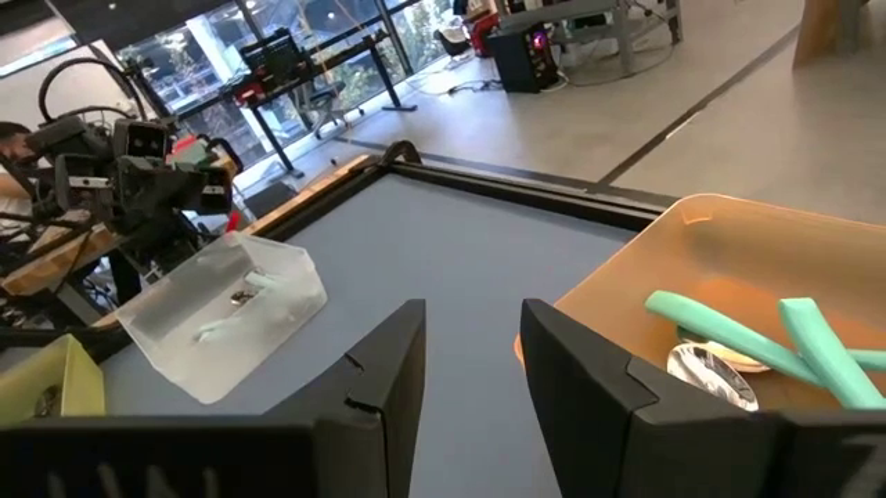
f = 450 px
In the gripper frame, the vertical correction needed to align with the teal handle @ (825, 354) is 76 millimetres down.
The sideways correction needed to align the end effector with the teal handle @ (825, 354) is 189 millimetres to the right.
